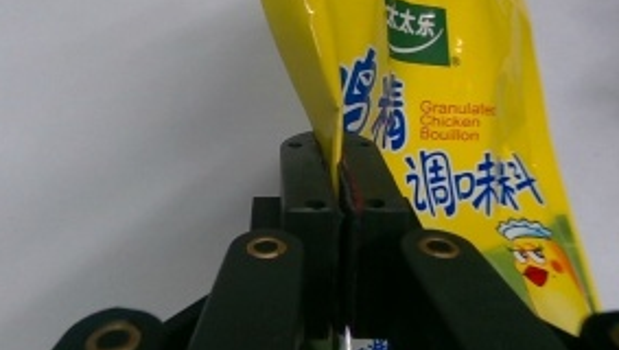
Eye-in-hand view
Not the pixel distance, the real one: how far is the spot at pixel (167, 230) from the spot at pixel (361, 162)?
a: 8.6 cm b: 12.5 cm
a
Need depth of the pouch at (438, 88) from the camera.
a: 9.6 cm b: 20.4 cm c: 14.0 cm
c
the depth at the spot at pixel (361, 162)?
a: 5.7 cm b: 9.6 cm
b
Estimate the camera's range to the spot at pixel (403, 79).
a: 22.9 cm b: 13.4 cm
b
